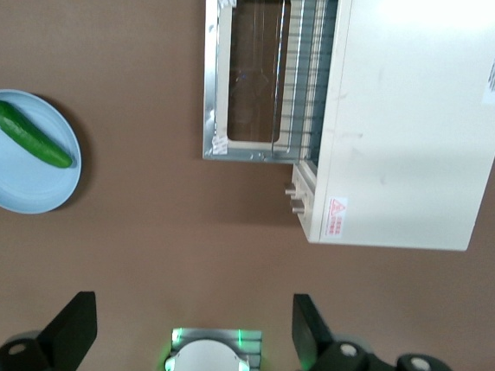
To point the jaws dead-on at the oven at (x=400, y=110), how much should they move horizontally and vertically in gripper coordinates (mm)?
208 to the right and 102 up

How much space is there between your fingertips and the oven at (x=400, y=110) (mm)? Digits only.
327

